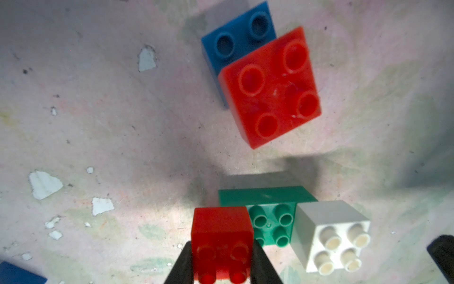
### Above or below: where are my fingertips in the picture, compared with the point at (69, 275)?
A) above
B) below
A

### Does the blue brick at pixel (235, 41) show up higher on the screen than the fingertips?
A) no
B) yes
B

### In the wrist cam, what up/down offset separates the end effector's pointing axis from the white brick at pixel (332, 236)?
1.9 cm up

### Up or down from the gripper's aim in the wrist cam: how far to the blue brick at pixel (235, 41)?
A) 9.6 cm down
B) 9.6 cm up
B

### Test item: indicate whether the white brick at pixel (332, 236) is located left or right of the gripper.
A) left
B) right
B

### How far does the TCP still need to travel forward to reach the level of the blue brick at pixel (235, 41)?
1.6 cm

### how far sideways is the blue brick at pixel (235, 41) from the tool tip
0.6 cm to the right

